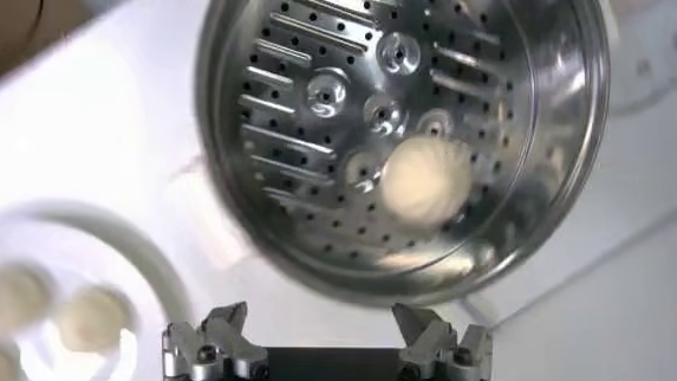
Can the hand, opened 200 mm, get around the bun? Yes.
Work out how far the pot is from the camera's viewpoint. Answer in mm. 340 mm.
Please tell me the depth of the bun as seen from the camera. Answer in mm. 309 mm.
